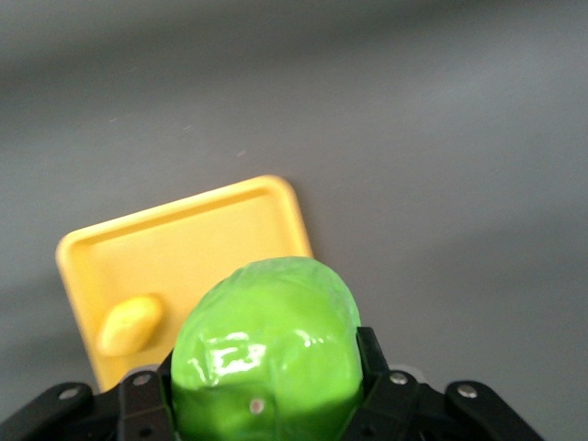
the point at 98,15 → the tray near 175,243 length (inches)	12.6
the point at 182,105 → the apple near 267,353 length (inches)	17.3
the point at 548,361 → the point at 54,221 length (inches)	28.4
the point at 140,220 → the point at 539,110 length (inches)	21.1
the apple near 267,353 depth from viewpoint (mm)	113
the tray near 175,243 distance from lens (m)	0.496
